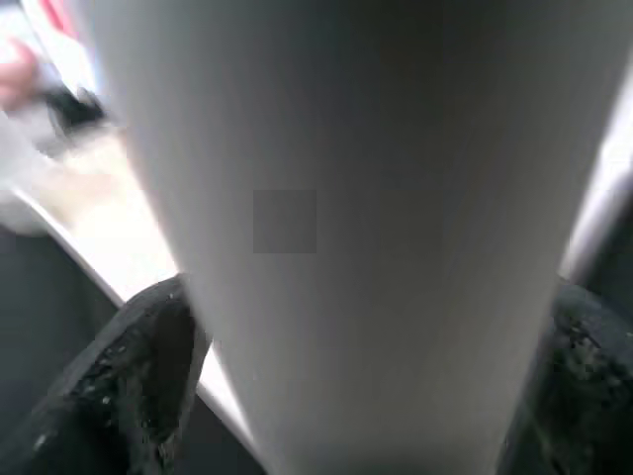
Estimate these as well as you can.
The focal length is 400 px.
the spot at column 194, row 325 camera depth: 7.6cm
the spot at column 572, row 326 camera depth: 6.4cm
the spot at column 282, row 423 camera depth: 6.3cm
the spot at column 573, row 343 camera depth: 6.3cm
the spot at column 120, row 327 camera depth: 6.5cm
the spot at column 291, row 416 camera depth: 6.1cm
